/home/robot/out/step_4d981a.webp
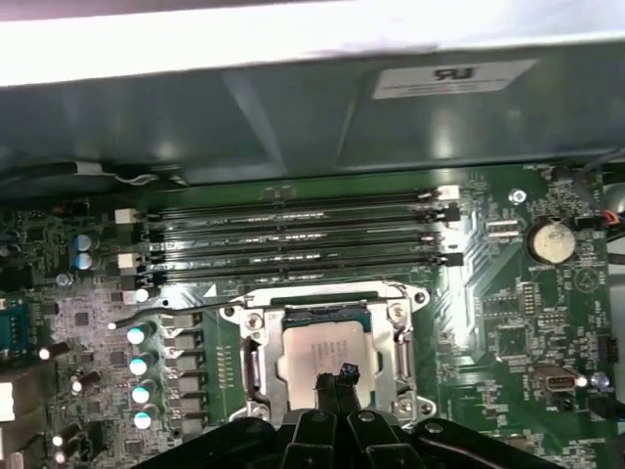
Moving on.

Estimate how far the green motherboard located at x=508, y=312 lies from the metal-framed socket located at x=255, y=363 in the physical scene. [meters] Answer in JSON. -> {"answer_m": 0.129}
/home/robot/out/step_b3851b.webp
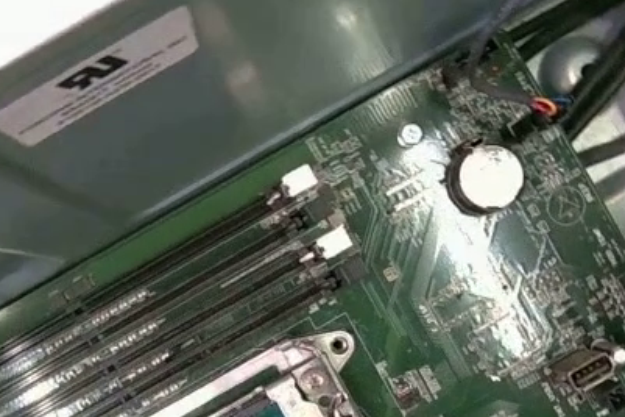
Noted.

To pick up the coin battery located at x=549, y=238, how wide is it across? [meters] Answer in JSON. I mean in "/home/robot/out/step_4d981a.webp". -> {"answer_m": 0.023}
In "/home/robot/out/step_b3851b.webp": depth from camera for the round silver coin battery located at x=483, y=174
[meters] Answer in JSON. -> {"answer_m": 0.192}
